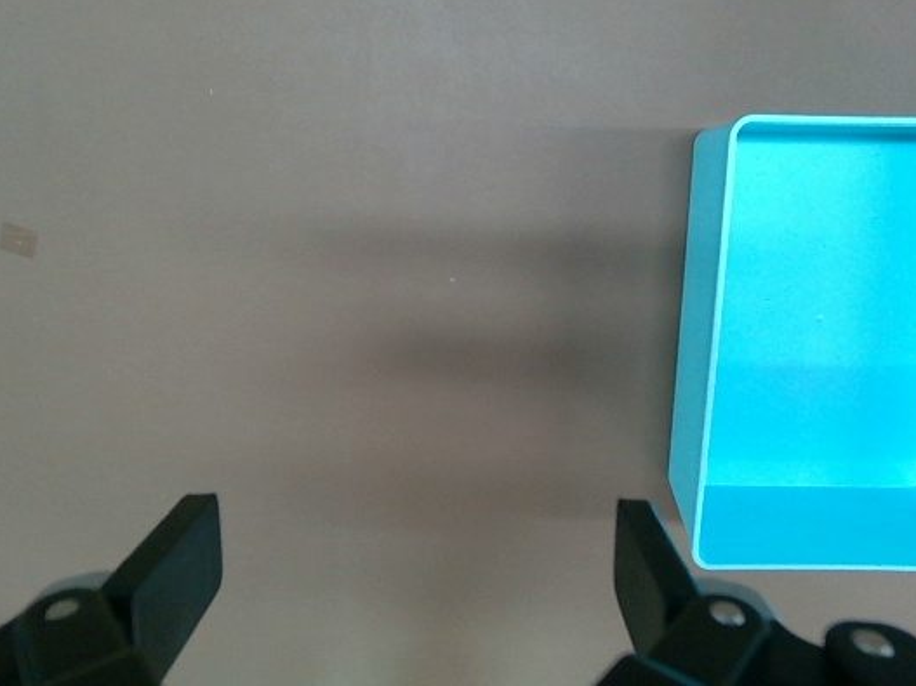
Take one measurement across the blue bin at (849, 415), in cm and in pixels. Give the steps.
Real span ~ 32.9 cm
Edges: (844, 566), (849, 118)
Span in pixels = sqrt((849 - 844)**2 + (566 - 118)**2) = 448 px
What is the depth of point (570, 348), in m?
0.555
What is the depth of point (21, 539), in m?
0.599
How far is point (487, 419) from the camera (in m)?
0.569
